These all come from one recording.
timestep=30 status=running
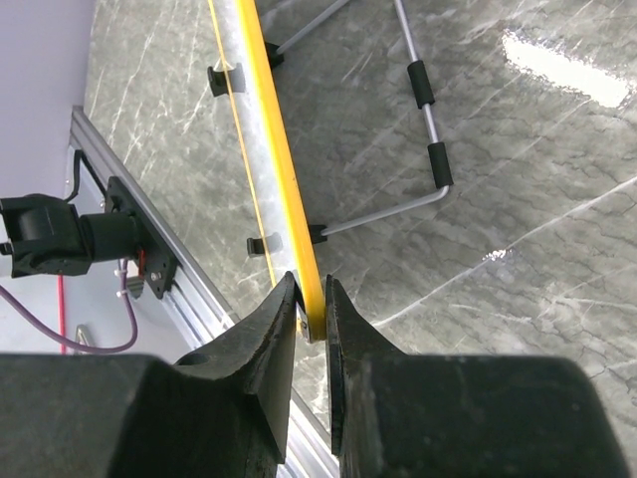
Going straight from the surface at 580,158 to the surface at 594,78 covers 4 cm.
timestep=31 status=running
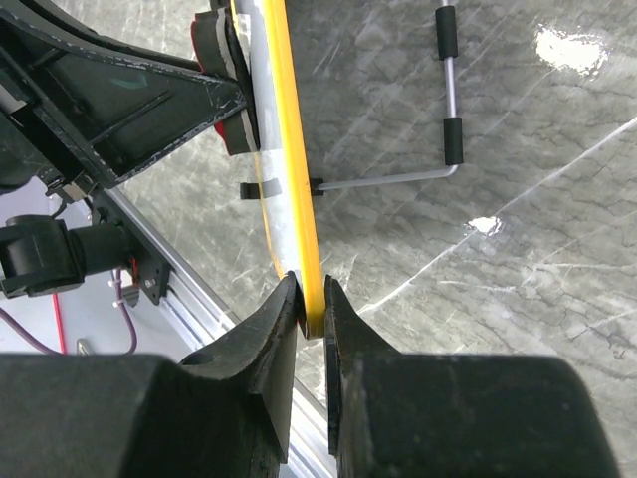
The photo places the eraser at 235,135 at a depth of 21 cm.
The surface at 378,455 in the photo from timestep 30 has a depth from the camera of 3 cm.
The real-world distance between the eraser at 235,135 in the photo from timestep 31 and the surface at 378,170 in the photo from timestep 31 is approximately 10 cm.
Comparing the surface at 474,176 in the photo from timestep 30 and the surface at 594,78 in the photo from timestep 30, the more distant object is the surface at 474,176 in the photo from timestep 30.
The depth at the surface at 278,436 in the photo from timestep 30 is 9 cm.
